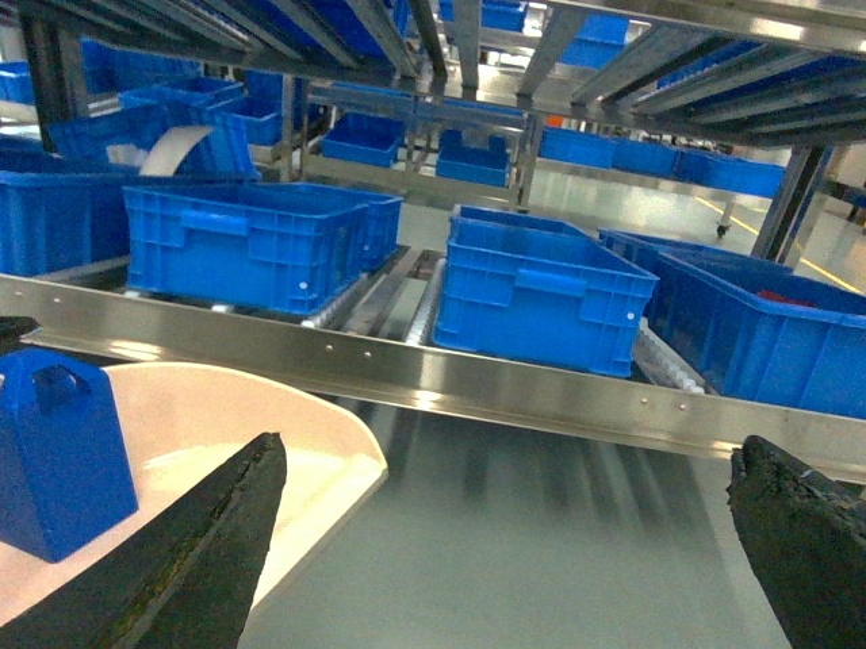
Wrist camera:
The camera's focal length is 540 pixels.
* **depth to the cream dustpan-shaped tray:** 12.9 in
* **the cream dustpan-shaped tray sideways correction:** 6.6 in left
